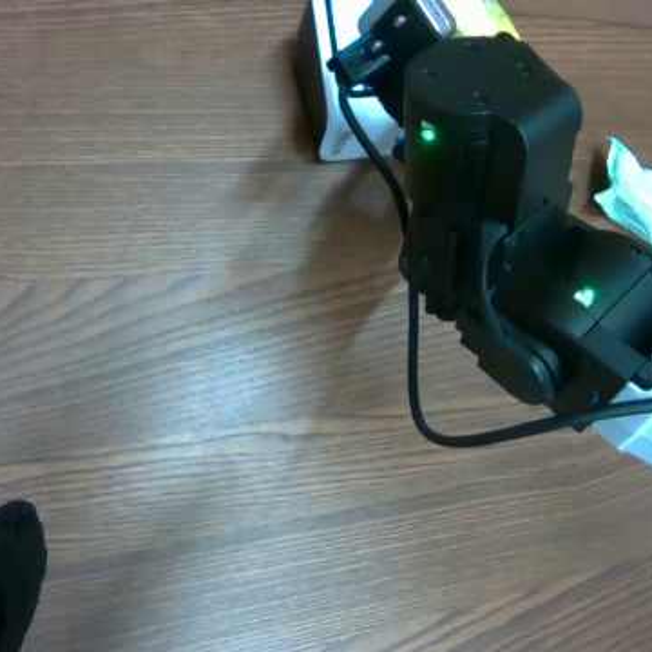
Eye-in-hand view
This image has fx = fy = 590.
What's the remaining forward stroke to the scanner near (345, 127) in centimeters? about 40.8 centimetres
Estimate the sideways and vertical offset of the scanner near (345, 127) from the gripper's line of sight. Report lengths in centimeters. right: 0.1 centimetres; up: 1.1 centimetres
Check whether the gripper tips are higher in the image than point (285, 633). yes
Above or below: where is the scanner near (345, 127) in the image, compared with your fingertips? above
